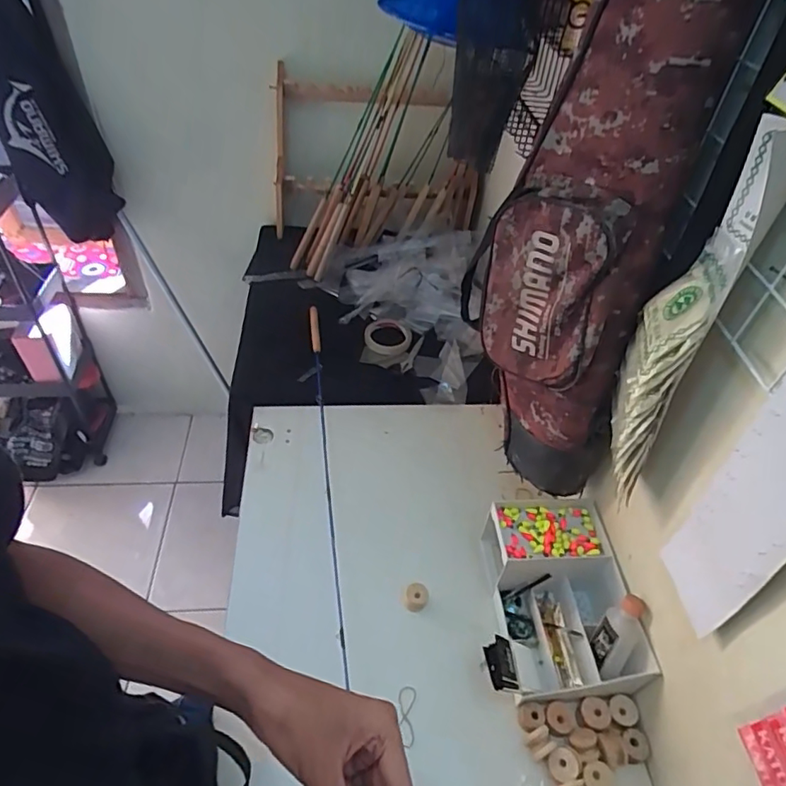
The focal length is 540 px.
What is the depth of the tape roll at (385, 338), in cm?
109.0
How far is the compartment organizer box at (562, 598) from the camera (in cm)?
70.7
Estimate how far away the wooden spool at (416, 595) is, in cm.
73.1
